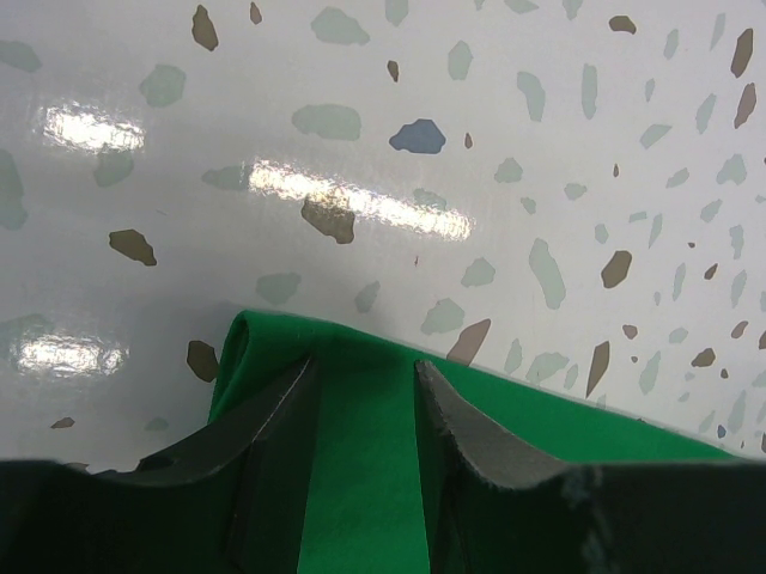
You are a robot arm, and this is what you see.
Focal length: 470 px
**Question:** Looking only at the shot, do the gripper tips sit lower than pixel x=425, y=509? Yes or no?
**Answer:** No

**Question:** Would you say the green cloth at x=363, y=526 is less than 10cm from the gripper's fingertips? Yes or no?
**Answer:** Yes

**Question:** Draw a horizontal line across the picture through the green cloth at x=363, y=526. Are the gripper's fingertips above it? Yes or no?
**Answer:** Yes

